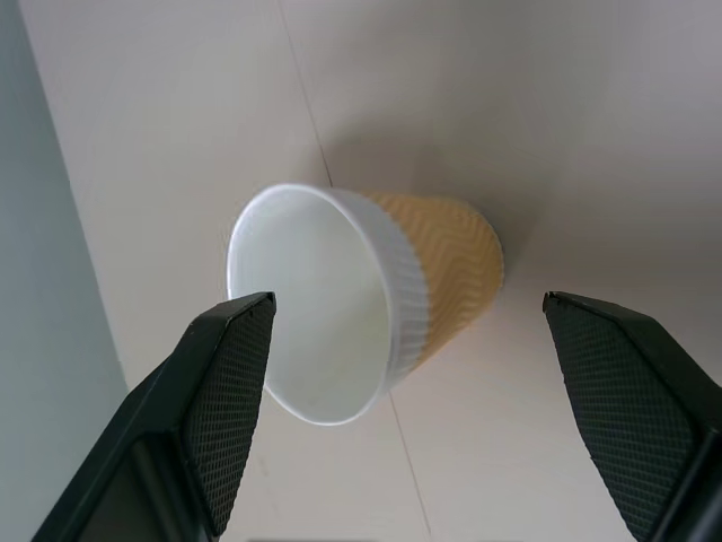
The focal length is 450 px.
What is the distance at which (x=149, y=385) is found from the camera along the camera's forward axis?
6.3cm

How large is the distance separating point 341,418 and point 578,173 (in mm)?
123

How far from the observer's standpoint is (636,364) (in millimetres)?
70

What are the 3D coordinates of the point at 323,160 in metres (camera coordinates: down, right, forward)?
(-0.063, -0.021, 0.252)

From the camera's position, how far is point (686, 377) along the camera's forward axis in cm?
6.5

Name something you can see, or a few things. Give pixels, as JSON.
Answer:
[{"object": "cup", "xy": [368, 297]}]

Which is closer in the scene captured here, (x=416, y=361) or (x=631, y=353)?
(x=631, y=353)

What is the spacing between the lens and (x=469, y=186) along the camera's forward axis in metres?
0.195

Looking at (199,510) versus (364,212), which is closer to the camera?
(199,510)

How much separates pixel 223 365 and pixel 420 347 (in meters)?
0.077

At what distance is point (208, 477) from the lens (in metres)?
0.065

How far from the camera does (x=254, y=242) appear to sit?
0.155 metres

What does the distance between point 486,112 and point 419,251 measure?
0.084m

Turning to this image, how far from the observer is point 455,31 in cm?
18.4

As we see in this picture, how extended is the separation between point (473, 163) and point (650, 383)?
0.140m

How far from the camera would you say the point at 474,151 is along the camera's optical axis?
190 mm

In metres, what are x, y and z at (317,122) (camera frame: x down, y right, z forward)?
(-0.084, -0.024, 0.249)
